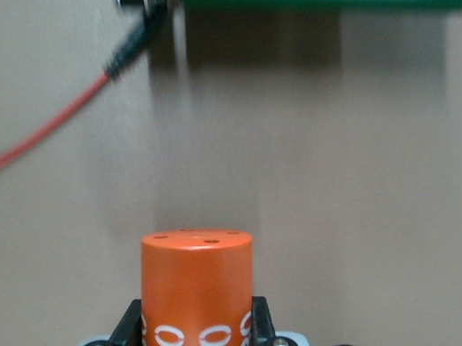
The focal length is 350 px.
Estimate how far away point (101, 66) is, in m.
0.196
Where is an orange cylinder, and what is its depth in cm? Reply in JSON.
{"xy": [195, 270], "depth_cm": 11.6}
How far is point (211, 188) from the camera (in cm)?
20.4
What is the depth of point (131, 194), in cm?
19.8
